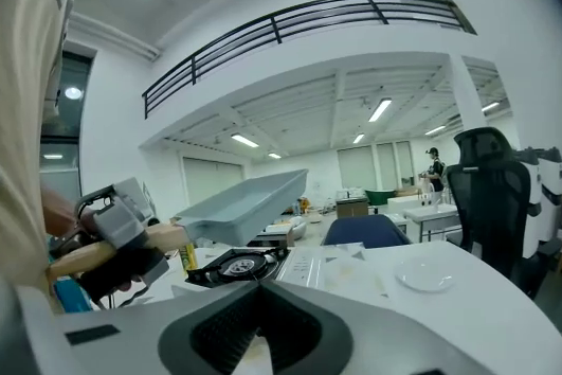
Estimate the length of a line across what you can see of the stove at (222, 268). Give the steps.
True size ≈ 24.4 cm
Endpoints: (188, 273), (285, 259)
Size in pixels = √((285 − 188)² + (273 − 259)²) = 98 px
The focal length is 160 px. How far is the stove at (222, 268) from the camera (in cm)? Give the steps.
Depth = focal length × true size ÷ size in pixels = 160 × 24.4 ÷ 98 = 39.8 cm
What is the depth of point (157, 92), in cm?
259.9
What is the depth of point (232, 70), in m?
1.725
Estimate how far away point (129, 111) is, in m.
2.488
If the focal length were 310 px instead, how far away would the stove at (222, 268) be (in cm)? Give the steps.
Depth = focal length × true size ÷ size in pixels = 310 × 24.4 ÷ 98 = 77.2 cm
